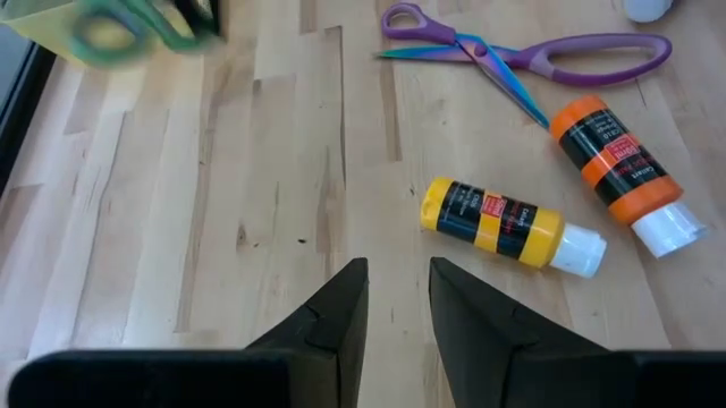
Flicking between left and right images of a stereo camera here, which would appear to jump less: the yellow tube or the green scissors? the green scissors
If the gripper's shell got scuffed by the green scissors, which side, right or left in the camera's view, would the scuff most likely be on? left
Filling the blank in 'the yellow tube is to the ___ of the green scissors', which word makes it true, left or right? right
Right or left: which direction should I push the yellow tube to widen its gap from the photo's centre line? right
